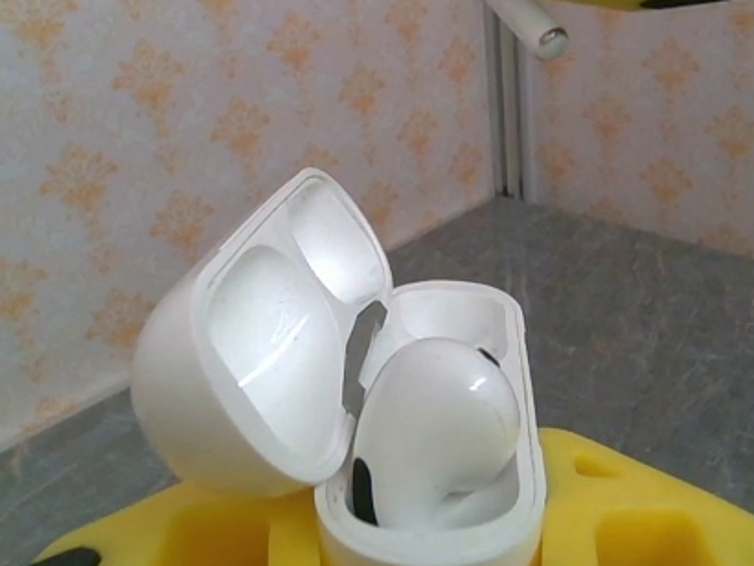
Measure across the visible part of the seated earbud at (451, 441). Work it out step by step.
Real size ≈ 1.5 cm
Edges: (359, 418), (512, 457)
Size in pixels = √((512 - 359)² + (457 - 418)²) = 158 px
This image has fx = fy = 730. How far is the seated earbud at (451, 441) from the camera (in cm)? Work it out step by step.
Depth = focal length · real size / size in pixels = 730 · 1.5 / 158 = 6.9 cm
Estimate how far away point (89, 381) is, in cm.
58.0
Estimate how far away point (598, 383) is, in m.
0.516
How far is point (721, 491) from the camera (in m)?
0.414
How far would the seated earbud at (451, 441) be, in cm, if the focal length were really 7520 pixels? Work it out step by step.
Depth = focal length · real size / size in pixels = 7520 · 1.5 / 158 = 71.4 cm
